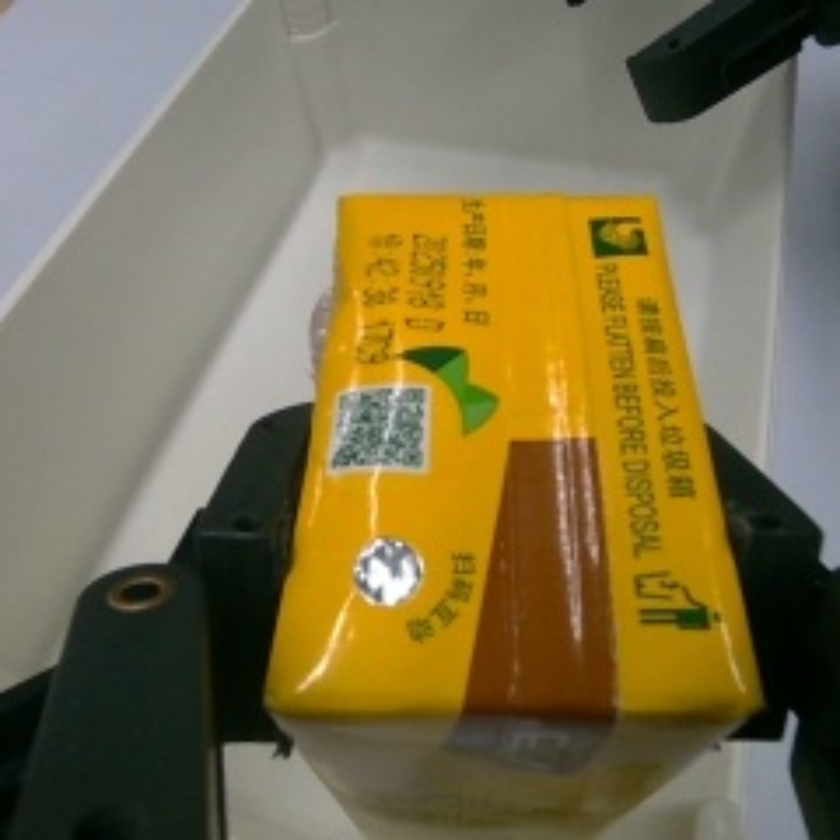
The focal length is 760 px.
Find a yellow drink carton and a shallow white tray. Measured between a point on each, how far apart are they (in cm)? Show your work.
Yellow drink carton: pixel (512, 526), depth ≈ 7.4 cm
Shallow white tray: pixel (5, 404), depth ≈ 20.2 cm
Offset across the image ≈ 11.7 cm
Depth offset = 20.2 - 7.4 = 12.8 cm
Straight-line distance = √(offset across the image² + depth offset²) = √(11.7² + 12.8²) = 17.3 cm
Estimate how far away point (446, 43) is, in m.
0.30
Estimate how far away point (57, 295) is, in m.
0.21
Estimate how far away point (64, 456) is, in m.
0.22
